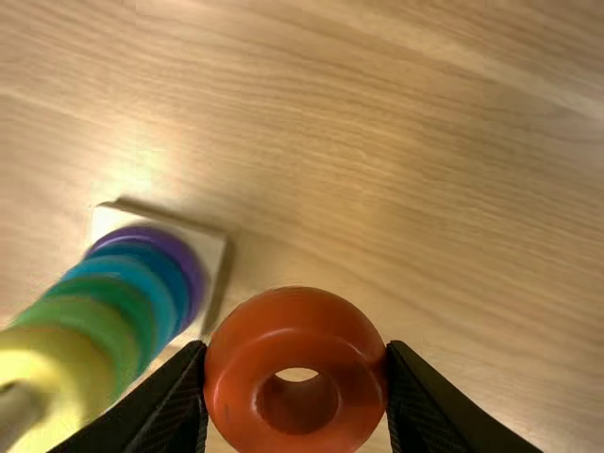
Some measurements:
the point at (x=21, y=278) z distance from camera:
0.26 metres.
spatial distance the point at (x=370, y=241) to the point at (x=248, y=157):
0.10 metres.
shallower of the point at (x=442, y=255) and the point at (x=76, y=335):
The point at (x=76, y=335).
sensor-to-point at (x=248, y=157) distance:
0.24 metres.
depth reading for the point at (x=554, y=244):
0.26 metres.
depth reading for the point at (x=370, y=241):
0.26 metres.
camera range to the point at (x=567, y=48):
0.23 metres.
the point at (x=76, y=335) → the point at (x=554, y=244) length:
0.30 metres.
